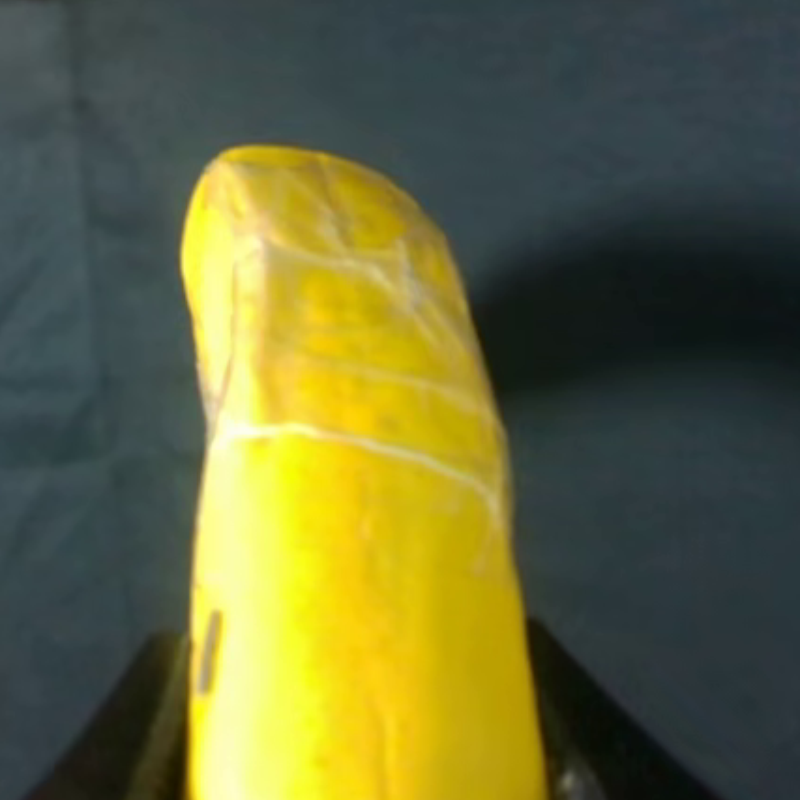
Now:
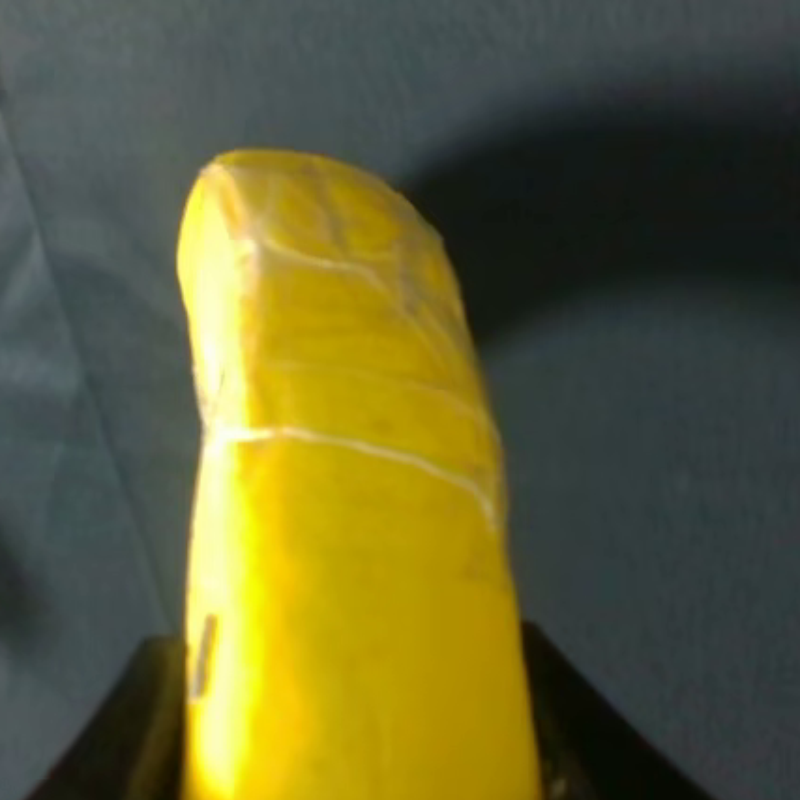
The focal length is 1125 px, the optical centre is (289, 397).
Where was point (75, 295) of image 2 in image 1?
[102, 304]
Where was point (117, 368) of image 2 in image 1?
[134, 376]
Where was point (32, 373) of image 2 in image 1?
[31, 394]
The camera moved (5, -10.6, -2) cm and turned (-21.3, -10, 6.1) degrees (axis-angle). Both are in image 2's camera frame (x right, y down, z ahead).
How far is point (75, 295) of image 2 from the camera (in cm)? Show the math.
Same point in image 1: (102, 304)
Lens distortion: small
With the camera's turn undone = (102, 304) rotated by (21.3, 10, -6.1) degrees = (259, -135)
Parallax in y = -135 - 295 = -430 px
Pixels from centre = -135 - 397 = -532 px
Depth = (focal length * move down - pixels from centre * move ahead) / parallax = (1125 * (-10.6) - (-532) * (-2)) / (-430) = (-11925 - 1064) / (-430) = -12989 / (-430) = 30.2 cm
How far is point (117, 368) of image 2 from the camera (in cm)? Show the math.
Same point in image 1: (134, 376)
Lens distortion: small
With the camera's turn undone = (134, 376) rotated by (21.3, 10, -6.1) degrees = (304, -56)
Parallax in y = -56 - 368 = -424 px
Pixels from centre = -56 - 397 = -453 px
Depth = (focal length * move down - pixels from centre * move ahead) / parallax = (1125 * (-10.6) - (-453) * (-2)) / (-424) = (-11925 - 906) / (-424) = -12831 / (-424) = 30.3 cm
